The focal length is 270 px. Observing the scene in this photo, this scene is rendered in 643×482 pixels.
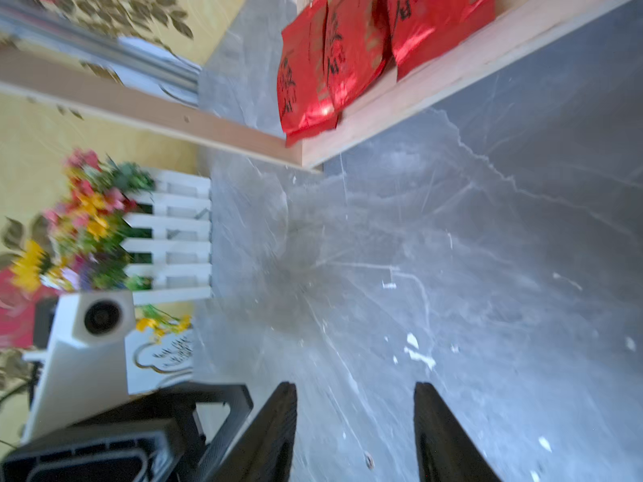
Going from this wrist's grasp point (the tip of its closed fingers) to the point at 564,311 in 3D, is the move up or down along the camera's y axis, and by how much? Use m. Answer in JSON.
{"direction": "up", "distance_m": 0.019}

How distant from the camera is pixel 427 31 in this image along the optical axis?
0.476 feet

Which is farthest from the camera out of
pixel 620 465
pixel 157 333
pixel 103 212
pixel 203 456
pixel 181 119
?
pixel 157 333

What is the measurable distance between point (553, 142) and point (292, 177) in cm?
23.8

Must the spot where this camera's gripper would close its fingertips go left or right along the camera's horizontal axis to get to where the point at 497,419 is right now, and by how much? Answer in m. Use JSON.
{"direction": "right", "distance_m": 0.087}

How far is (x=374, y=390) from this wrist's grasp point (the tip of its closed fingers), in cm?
13.2

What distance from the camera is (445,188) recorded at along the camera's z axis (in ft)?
0.56

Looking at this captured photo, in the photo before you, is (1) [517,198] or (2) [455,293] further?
(2) [455,293]

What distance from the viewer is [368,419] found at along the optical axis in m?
0.21

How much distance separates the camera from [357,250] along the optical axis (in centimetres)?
22.8

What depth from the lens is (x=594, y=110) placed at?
4.52 inches

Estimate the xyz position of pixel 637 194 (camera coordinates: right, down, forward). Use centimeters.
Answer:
(13.7, -1.9, 10.3)

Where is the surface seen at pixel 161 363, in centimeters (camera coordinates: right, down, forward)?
(-31.4, 22.7, 57.5)

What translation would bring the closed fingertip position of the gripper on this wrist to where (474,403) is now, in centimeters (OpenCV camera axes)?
(7.9, 3.9, 5.7)

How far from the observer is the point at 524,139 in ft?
0.45

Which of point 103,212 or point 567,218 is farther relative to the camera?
point 103,212

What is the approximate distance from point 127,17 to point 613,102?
687 millimetres

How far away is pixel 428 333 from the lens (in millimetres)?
175

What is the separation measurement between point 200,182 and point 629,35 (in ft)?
1.77

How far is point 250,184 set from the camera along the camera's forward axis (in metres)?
0.39

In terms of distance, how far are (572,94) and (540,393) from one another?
141 millimetres

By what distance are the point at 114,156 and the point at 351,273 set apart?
569 mm

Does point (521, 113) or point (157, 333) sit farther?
point (157, 333)

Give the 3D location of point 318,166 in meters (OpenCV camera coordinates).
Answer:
(-0.001, -0.069, 0.270)

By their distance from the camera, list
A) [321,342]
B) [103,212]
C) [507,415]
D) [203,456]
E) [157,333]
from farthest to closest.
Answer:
[157,333] > [103,212] > [321,342] > [507,415] > [203,456]

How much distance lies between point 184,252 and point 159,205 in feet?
0.26

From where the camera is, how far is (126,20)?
51.7 cm
